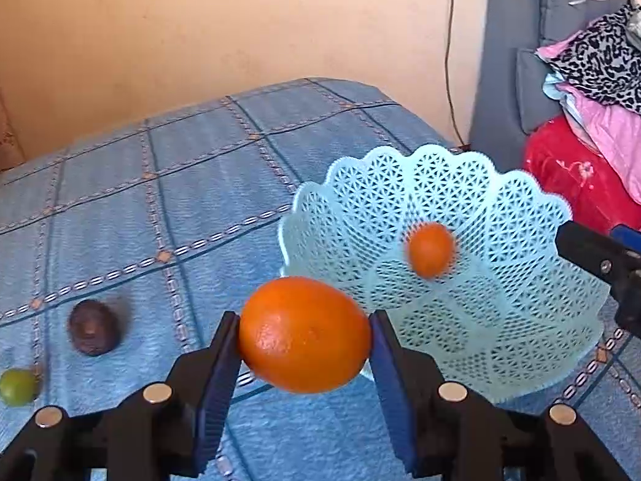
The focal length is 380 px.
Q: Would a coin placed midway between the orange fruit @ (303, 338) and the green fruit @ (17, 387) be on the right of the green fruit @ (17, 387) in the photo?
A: Yes.
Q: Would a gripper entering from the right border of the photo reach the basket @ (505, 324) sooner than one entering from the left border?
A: Yes.
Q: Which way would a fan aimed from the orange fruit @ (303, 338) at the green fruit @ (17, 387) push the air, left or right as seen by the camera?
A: Left.
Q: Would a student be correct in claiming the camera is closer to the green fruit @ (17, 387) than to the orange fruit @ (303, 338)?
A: No.
